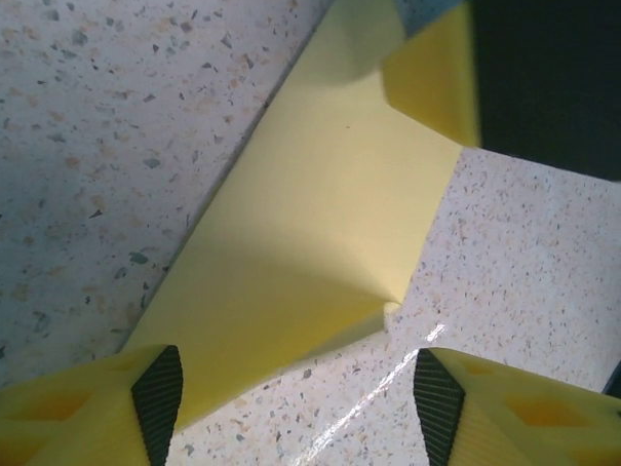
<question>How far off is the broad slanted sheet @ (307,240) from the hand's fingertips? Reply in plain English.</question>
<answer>The gap from the gripper tips to the broad slanted sheet @ (307,240) is around 5.2 centimetres.</answer>
